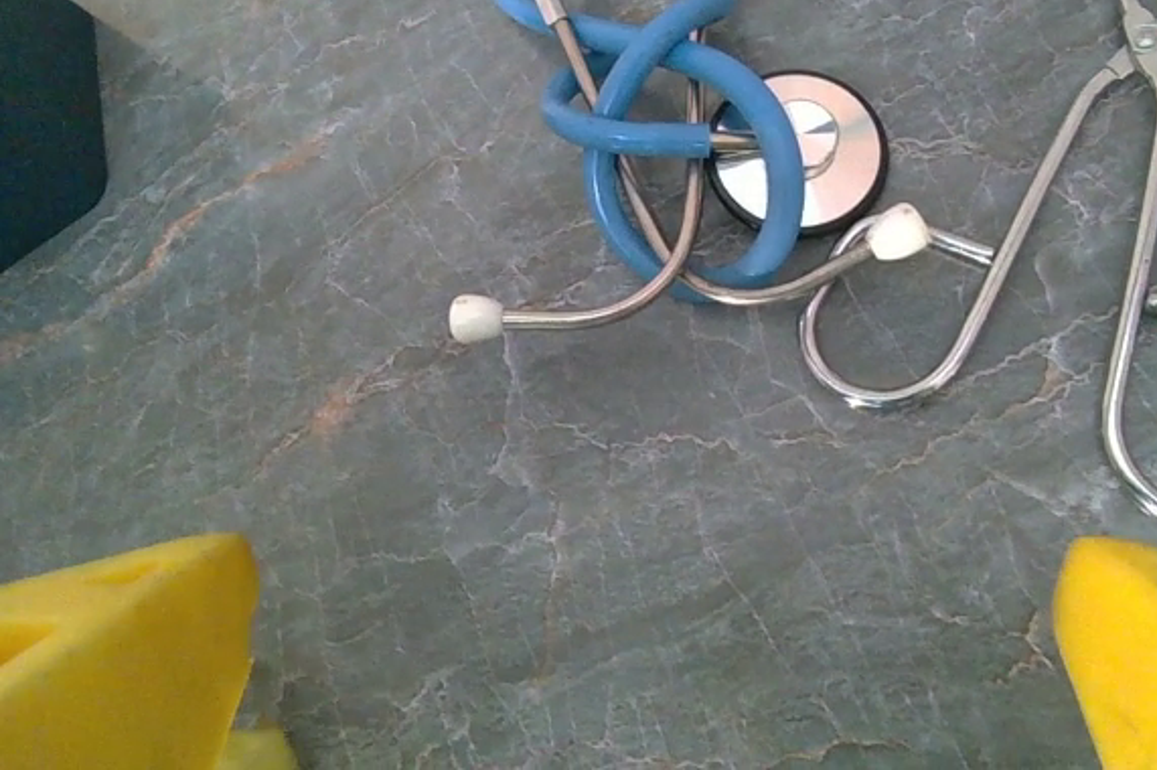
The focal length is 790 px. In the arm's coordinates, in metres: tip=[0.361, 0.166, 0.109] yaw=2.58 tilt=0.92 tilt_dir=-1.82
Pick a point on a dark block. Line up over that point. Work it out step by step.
Dark block: at (41, 102)
Where the gripper would land: (819, 593)
Gap right in the image: about -0.280 m
Gap up in the image: about 0.180 m
Image right, in the arm's axes = (cos(yaw), sin(yaw)) = (cos(2.58), sin(2.58)) = (-0.846, 0.533)
Image up, in the arm's axes = (-sin(yaw), cos(yaw)) = (-0.533, -0.846)
Move = gap right * image right + gap up * image up = -0.280 * (-0.846, 0.533) + 0.180 * (-0.533, -0.846) = (0.141, -0.302) m
New position = tip + move = (0.361, 0.166) + (0.141, -0.302) = (0.502, -0.136) m
Length of the move = sqrt(0.141^2 + (-0.302)^2) = 0.333 m
Lined up already (within 0.02 m)? 0.333 >= 0.02, so no
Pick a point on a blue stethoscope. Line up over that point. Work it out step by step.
Blue stethoscope: at (667, 140)
Where the gripper would land: (819, 593)
Gap right in the image: about -0.022 m
Gap up in the image: about 0.101 m
Image right, in the arm's axes = (cos(yaw), sin(yaw)) = (cos(2.58), sin(2.58)) = (-0.846, 0.533)
Image up, in the arm's axes = (-sin(yaw), cos(yaw)) = (-0.533, -0.846)
Move = gap right * image right + gap up * image up = -0.022 * (-0.846, 0.533) + 0.101 * (-0.533, -0.846) = (-0.035, -0.097) m
New position = tip + move = (0.361, 0.166) + (-0.035, -0.097) = (0.326, 0.069) m
Length of the move = sqrt((-0.035)^2 + (-0.097)^2) = 0.103 m
Lined up already (within 0.02 m)? 0.103 >= 0.02, so no
